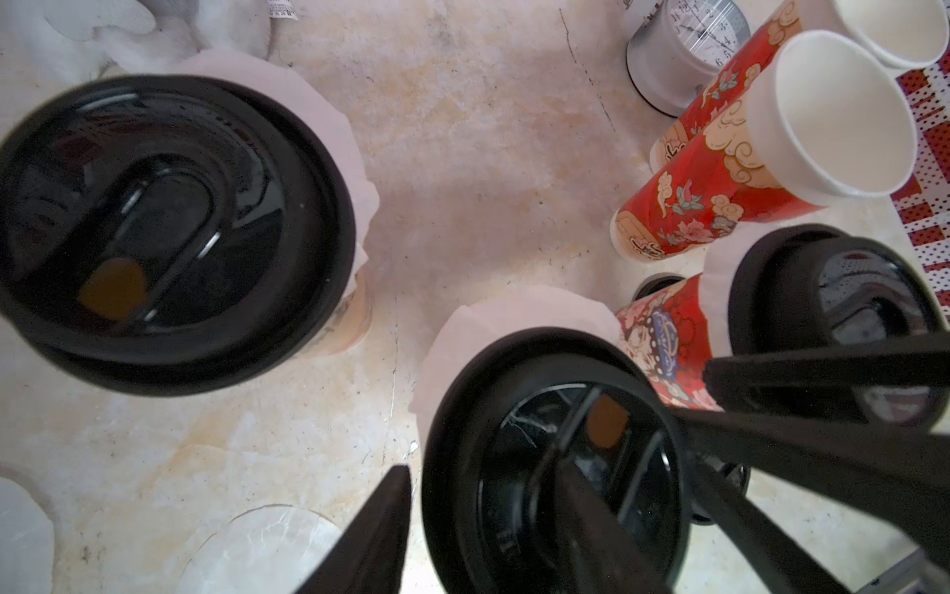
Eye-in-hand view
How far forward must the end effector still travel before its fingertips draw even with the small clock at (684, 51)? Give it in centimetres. 32.7 cm
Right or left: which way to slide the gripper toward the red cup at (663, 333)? right
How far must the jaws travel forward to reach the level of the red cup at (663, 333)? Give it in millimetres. 90 mm
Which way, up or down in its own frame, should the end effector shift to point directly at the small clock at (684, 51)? up
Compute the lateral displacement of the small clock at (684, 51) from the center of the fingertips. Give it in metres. right 0.199 m
